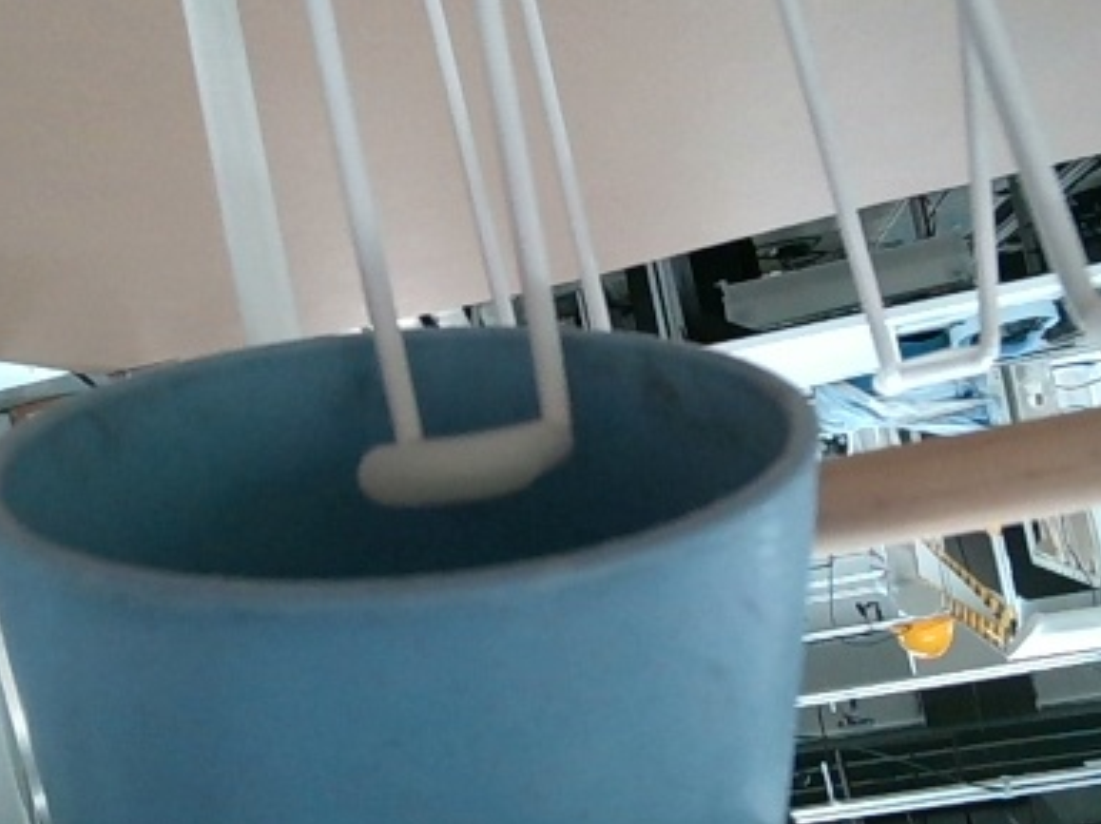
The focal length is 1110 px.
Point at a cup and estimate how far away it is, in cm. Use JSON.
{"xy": [409, 722], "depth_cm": 8.4}
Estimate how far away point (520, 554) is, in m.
0.150
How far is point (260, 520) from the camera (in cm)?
14.8
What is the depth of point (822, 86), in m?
0.520
